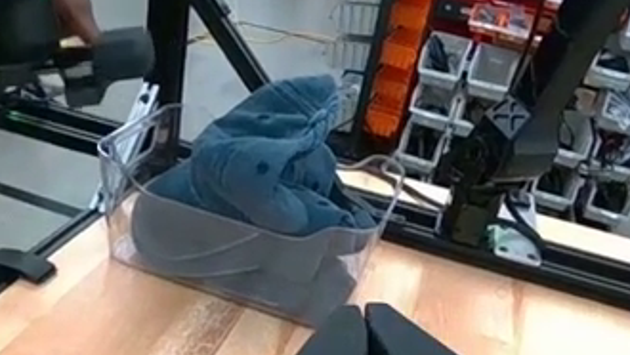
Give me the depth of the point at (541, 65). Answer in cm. 57.5 cm
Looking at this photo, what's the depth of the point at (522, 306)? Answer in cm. 60.6 cm
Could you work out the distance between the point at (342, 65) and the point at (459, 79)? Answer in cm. 82.1 cm
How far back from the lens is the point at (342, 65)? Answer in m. 2.885 m
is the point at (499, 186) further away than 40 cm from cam yes
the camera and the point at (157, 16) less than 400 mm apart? no
